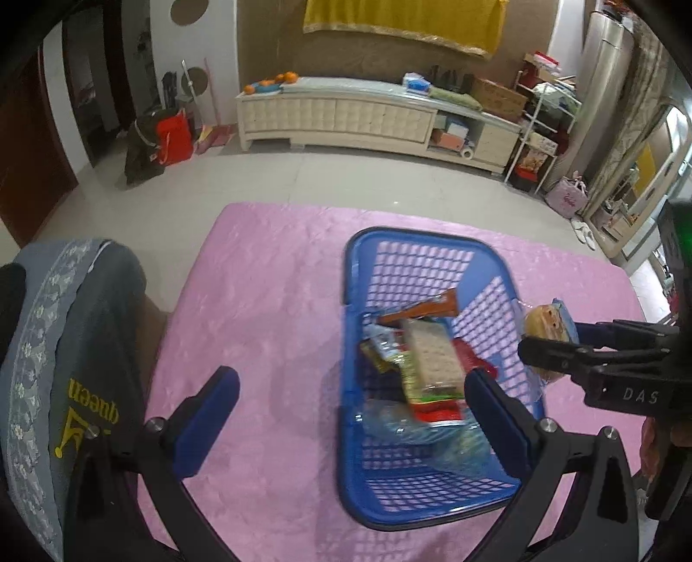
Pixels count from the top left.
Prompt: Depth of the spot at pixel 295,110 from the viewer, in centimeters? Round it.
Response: 116 cm.

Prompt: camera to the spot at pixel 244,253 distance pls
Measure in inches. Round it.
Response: 15 in.

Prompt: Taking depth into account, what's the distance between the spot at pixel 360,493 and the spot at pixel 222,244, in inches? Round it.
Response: 15 in.

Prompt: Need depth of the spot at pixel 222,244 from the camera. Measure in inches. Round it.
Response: 15 in.

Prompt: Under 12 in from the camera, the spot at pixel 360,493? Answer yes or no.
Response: Yes.

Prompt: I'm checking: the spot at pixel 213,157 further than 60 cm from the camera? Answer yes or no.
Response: Yes.

